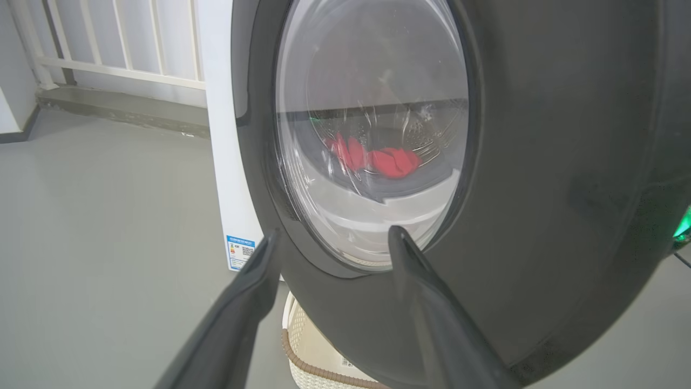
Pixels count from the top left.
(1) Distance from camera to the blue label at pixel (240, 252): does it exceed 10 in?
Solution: Yes
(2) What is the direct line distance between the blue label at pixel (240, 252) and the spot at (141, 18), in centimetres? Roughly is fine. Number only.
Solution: 104
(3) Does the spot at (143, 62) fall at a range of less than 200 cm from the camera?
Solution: Yes
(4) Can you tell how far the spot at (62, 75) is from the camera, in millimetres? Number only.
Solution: 1089
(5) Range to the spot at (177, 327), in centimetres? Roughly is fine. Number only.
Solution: 49
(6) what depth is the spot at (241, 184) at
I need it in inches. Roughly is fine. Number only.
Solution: 19
